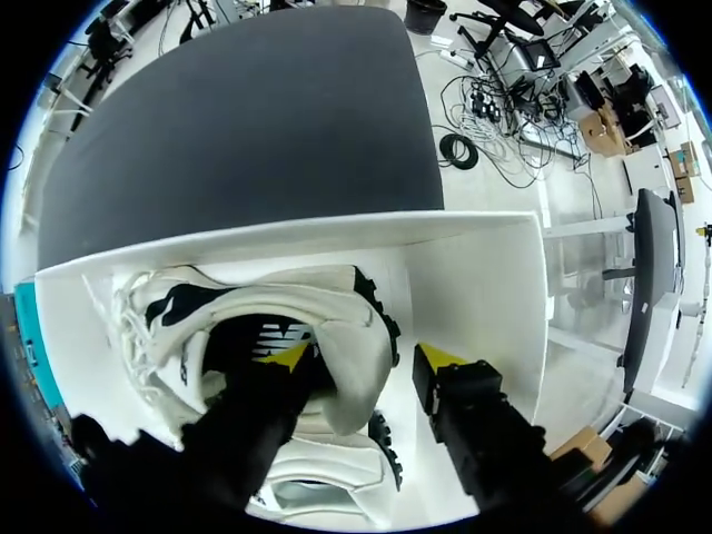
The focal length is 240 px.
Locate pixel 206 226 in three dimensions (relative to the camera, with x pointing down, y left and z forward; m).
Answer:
(-0.034, 0.146, 0.185)

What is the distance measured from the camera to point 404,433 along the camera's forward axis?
19.1cm

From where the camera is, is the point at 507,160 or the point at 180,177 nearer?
the point at 180,177

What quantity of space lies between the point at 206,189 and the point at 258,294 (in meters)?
0.152

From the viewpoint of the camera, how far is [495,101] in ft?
3.215

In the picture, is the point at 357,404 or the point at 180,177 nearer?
the point at 357,404

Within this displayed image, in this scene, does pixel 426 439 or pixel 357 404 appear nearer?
pixel 357 404

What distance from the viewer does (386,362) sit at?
0.106 m

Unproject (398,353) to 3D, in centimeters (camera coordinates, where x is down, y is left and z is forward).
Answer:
(7.9, -3.3, 19.2)

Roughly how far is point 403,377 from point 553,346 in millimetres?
1560

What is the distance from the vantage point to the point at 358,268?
18.8 cm

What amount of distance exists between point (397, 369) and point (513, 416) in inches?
5.89

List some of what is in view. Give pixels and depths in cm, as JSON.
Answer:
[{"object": "shoe", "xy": [335, 317], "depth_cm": 10.1}]

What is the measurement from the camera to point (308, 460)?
12.4 centimetres

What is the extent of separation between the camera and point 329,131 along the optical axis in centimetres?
19.3

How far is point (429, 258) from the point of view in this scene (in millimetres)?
148

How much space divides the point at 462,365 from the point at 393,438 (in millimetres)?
180

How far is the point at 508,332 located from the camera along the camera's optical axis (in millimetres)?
72
